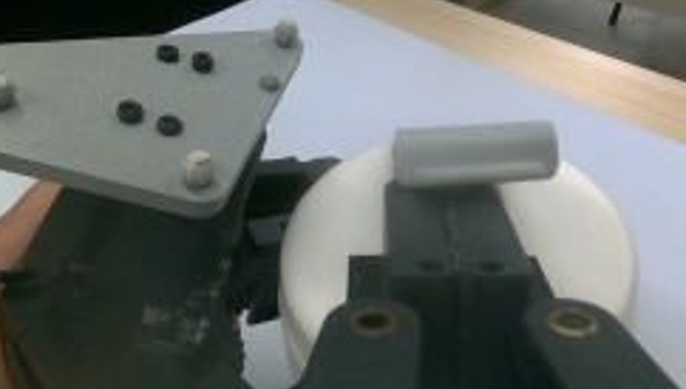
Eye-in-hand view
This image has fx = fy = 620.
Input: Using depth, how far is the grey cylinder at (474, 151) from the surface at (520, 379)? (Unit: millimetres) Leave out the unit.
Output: 37
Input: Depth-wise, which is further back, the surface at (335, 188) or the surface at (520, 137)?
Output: surface at (335, 188)
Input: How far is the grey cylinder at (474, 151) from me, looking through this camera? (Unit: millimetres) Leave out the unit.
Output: 98
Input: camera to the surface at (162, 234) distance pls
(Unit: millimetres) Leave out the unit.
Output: 132
